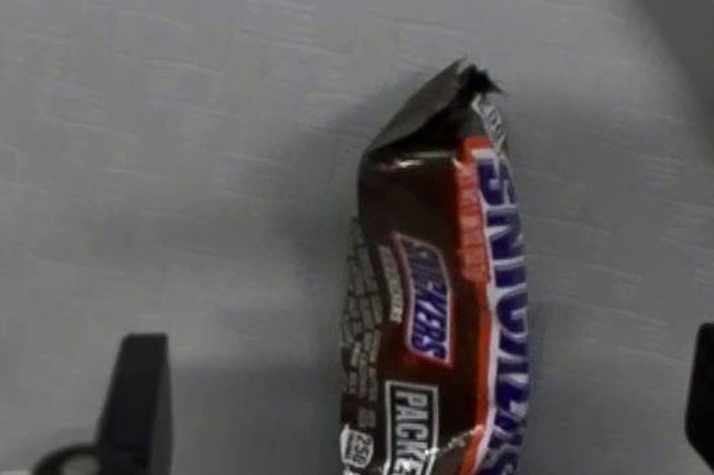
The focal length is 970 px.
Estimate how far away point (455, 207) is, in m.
0.168
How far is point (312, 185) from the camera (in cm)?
20.3
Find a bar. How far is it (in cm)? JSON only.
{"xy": [433, 364], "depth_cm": 19.1}
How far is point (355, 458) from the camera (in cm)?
20.5
